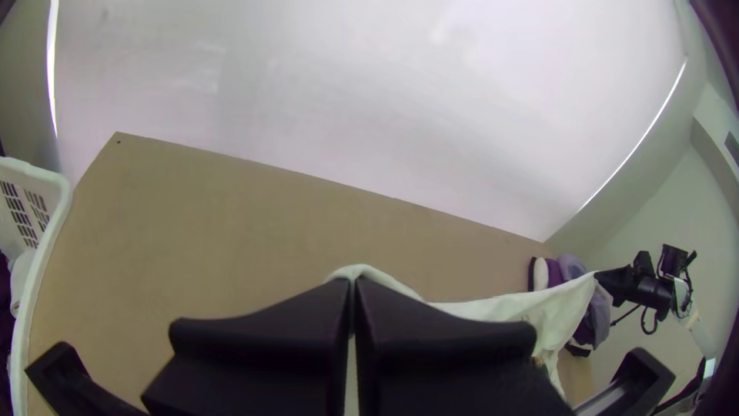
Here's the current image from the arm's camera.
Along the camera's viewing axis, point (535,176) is 26.7 inches out.
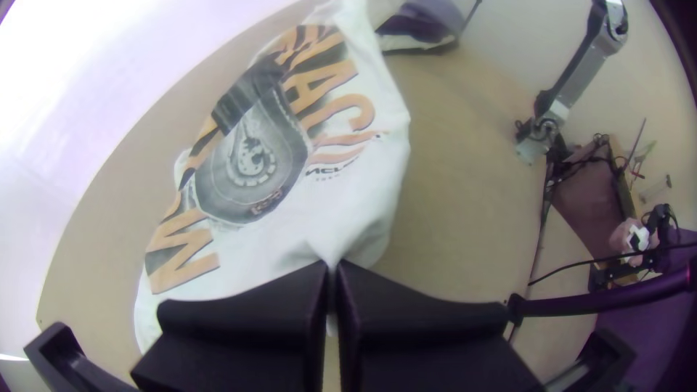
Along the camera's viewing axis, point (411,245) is 13.0 inches out.
